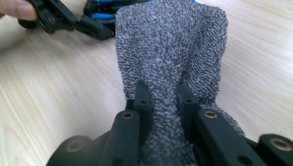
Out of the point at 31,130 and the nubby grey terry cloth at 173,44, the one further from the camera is the point at 31,130.
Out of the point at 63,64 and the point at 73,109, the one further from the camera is the point at 63,64.
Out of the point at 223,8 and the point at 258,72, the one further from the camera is the point at 223,8.
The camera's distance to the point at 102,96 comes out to 170 mm.
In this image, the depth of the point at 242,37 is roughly 185 mm.
